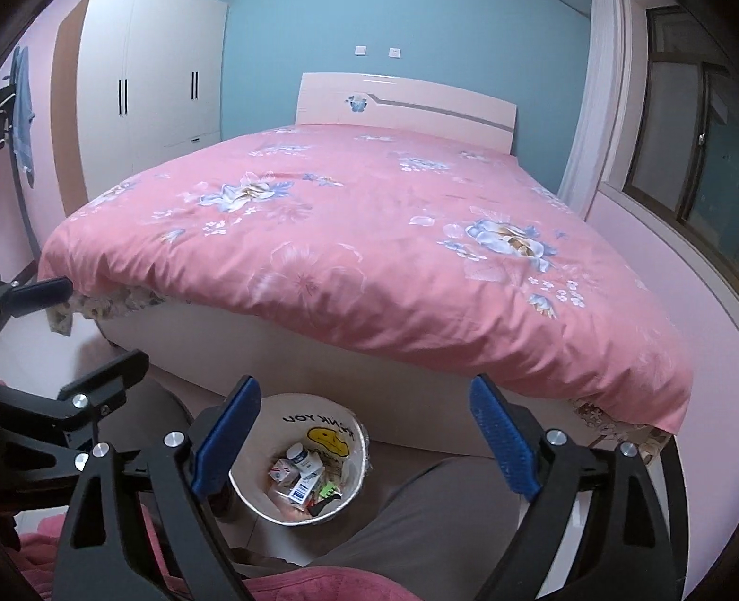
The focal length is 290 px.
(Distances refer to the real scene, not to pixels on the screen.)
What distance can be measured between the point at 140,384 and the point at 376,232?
17.15 inches

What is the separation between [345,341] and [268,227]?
220 mm

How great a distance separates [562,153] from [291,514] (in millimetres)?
2777

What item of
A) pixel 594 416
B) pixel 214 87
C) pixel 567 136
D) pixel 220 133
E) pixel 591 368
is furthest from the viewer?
pixel 220 133

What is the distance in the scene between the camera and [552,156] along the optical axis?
183.0 centimetres

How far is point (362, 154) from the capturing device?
3.547 feet

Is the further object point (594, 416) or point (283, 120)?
point (283, 120)

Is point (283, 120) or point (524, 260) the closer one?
point (524, 260)

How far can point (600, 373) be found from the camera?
31.8 cm

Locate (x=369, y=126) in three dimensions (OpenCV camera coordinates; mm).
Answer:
(6, -1376, 2007)

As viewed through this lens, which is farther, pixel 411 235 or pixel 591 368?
pixel 411 235

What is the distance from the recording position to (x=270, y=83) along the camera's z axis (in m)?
1.931

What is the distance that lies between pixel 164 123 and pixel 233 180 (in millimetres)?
1851

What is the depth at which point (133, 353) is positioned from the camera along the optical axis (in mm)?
99

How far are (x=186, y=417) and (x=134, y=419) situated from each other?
0.326ft

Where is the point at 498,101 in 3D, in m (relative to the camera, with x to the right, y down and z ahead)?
(1.014, -1.554, 1.713)

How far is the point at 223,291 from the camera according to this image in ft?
1.200

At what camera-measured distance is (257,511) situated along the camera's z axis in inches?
12.72

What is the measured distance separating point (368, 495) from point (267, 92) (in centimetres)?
286.6

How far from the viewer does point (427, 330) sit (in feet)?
1.150

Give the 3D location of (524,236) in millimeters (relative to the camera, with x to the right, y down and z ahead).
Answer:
(346, -143, 571)

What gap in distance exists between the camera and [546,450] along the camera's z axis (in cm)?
6.8

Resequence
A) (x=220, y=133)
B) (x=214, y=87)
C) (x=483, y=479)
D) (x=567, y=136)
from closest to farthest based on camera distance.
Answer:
(x=483, y=479)
(x=567, y=136)
(x=214, y=87)
(x=220, y=133)
